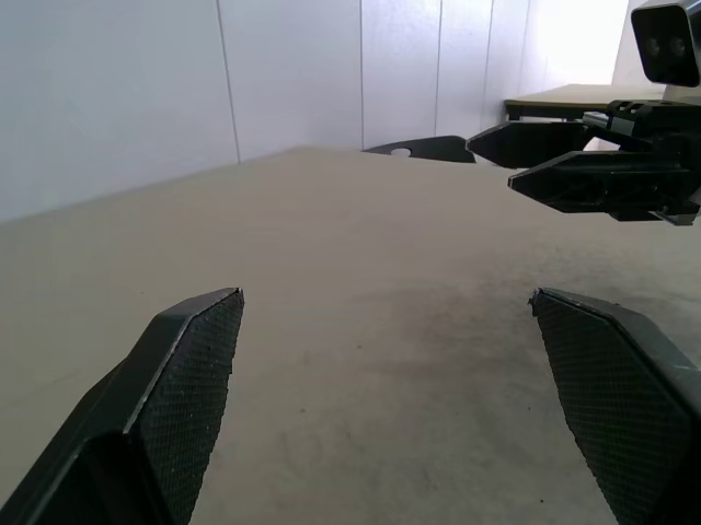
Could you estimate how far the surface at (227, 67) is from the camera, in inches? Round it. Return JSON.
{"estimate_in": 29}
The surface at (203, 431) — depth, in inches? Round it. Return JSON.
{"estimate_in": 3}
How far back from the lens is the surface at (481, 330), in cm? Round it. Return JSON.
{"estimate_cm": 28}
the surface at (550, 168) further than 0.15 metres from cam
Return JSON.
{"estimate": true}
